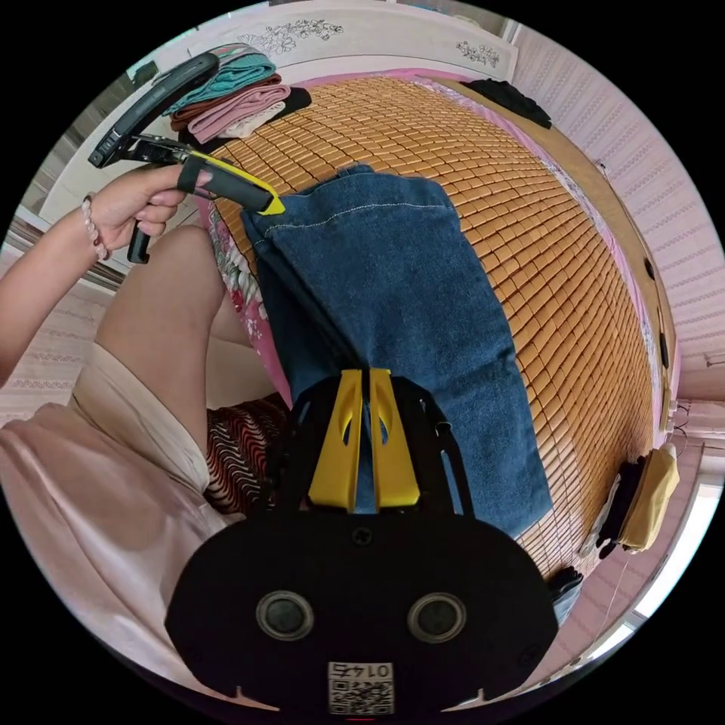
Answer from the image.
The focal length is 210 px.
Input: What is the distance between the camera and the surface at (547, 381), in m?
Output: 0.261 m
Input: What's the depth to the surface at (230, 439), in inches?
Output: 13.6 in
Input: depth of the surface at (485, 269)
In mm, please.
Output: 268 mm
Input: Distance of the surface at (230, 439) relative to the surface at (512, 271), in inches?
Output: 23.0 in
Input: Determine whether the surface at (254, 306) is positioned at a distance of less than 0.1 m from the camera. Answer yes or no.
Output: No
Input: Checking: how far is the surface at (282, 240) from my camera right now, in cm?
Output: 22.1 cm
